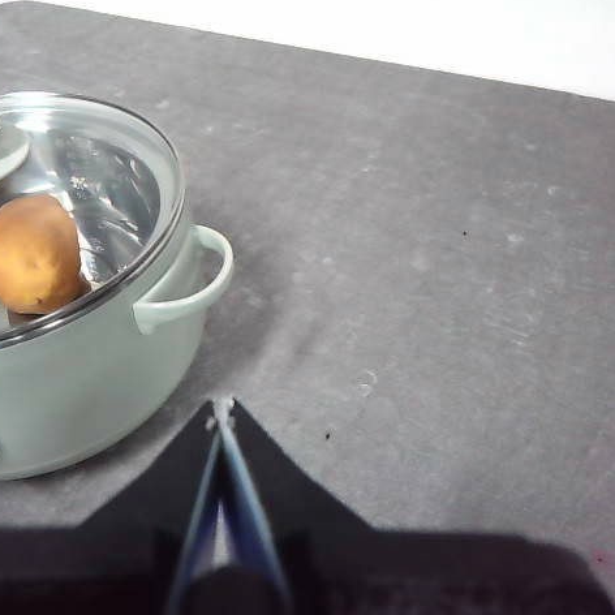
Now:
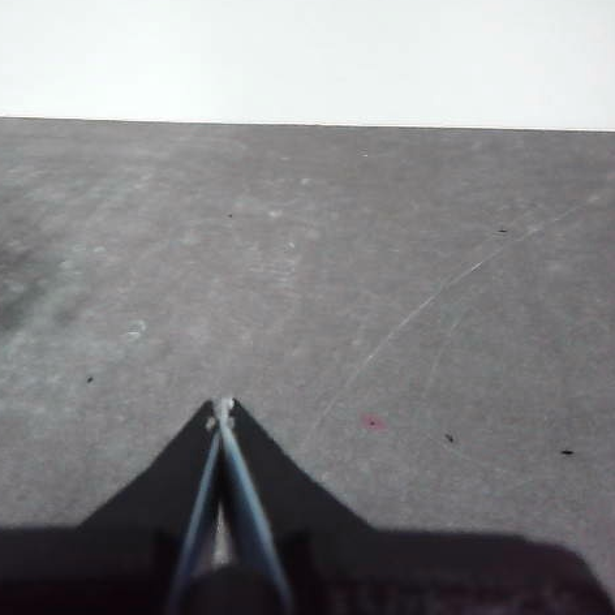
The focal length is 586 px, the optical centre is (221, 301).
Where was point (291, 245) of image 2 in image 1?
[531, 293]
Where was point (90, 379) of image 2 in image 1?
[328, 436]
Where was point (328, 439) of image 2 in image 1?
hidden
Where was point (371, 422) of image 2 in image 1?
[599, 559]
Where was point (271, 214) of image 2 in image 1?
[511, 239]
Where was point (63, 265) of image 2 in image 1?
[295, 277]
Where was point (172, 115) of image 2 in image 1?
[402, 56]
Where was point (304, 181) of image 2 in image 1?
[550, 191]
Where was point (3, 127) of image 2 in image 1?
[221, 51]
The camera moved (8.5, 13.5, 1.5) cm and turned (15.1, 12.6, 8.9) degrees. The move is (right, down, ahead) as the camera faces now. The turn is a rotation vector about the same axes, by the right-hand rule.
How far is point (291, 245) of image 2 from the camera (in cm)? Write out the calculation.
Same point in image 1: (531, 293)
Lens distortion: small
With the camera's turn undone = (531, 293) rotated by (-15.1, -12.6, -8.9) degrees = (393, 408)
Parallax in y = 408 − 245 = 163 px
Pixels from centre = 408 − 301 = 107 px
Depth = (focal length × move down − pixels from centre × move ahead) ÷ parallax = (586 × 13.5 − 107 × 1.5) ÷ 163 = (7911 − 160.5) ÷ 163 = 7750.5 ÷ 163 = 47.5 cm
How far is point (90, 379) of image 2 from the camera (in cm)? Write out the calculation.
Same point in image 1: (328, 436)
Lens distortion: small
With the camera's turn undone = (328, 436) rotated by (-15.1, -12.6, -8.9) degrees = (236, 598)
Parallax in y = 598 − 379 = 219 px
Pixels from centre = 598 − 301 = 297 px
Depth = (focal length × move down − pixels from centre × move ahead) ÷ parallax = (586 × 13.5 − 297 × 1.5) ÷ 219 = (7911 − 445.5) ÷ 219 = 7465.5 ÷ 219 = 34.1 cm
